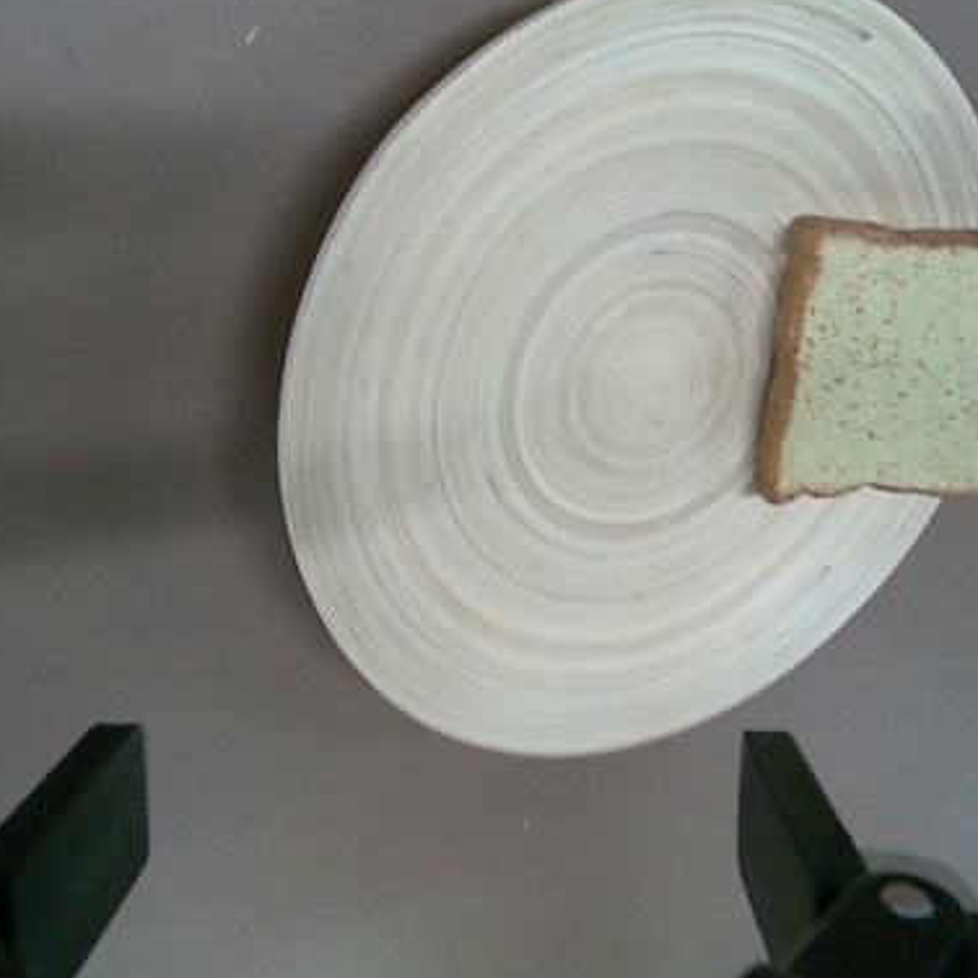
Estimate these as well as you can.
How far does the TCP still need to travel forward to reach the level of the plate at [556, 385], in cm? about 21.1 centimeters
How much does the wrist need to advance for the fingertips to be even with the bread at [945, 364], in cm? about 23.5 centimeters
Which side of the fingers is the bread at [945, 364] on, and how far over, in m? 0.181 meters right
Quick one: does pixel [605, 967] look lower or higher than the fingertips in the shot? lower
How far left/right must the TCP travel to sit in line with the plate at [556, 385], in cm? 2.6 centimeters right
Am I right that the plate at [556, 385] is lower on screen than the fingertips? no
